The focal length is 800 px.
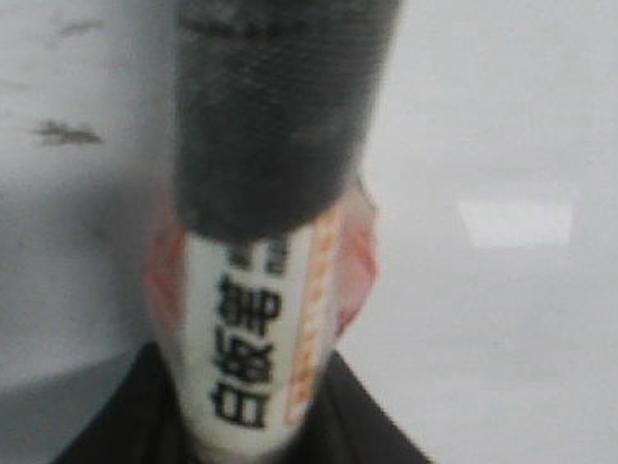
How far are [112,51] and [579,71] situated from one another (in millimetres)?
56

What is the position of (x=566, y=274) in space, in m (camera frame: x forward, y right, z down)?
(0.122, 0.037, 0.006)

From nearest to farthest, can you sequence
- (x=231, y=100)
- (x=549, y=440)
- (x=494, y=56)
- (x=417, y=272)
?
(x=231, y=100) → (x=494, y=56) → (x=417, y=272) → (x=549, y=440)

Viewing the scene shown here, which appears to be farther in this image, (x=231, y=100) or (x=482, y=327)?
(x=482, y=327)

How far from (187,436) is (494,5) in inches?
2.47

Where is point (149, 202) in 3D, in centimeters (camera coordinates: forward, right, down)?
(10.4, -2.1, -0.4)

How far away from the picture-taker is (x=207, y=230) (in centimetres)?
7.8

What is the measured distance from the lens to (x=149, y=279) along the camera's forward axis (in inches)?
3.68

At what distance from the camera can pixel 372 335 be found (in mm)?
125

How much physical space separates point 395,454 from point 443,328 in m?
0.039

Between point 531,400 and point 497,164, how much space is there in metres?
0.050

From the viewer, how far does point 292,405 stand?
94mm

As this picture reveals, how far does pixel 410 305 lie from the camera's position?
4.81 inches

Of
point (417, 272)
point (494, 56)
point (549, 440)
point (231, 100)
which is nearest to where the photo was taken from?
point (231, 100)

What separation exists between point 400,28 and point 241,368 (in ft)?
0.140

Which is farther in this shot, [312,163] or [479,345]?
[479,345]

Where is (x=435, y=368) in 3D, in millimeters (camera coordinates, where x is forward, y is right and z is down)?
(131, 20, 22)

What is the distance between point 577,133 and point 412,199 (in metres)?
0.022

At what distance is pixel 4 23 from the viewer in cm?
8.7

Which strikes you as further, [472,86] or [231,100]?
[472,86]

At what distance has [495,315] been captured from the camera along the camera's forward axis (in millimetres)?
125

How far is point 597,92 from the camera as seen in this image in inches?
4.05

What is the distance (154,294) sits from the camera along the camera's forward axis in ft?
0.303
